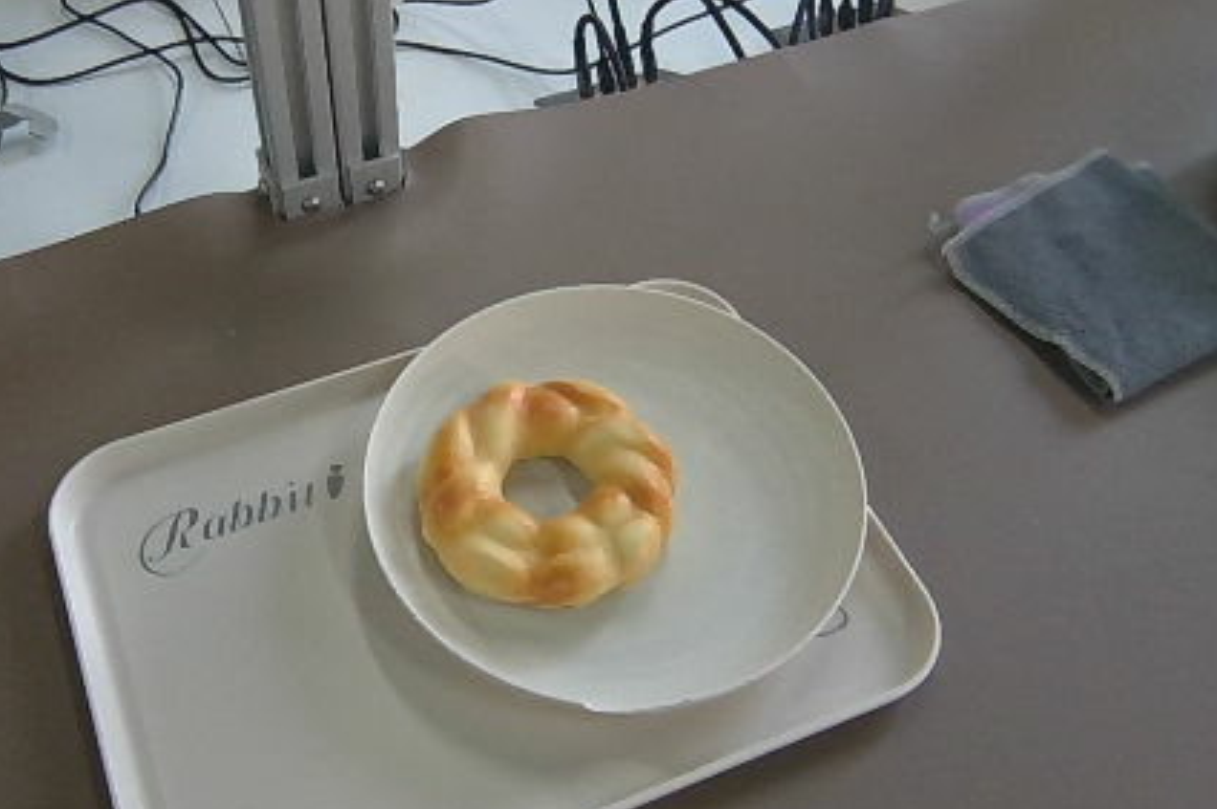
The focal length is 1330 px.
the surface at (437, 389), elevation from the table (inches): 1.0
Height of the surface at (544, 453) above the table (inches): 0.7
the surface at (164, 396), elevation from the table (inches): 0.0
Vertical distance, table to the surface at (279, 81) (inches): 4.0
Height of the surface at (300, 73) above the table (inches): 4.3
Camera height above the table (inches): 19.3
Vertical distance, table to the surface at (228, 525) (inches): 0.0
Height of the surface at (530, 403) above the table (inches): 1.4
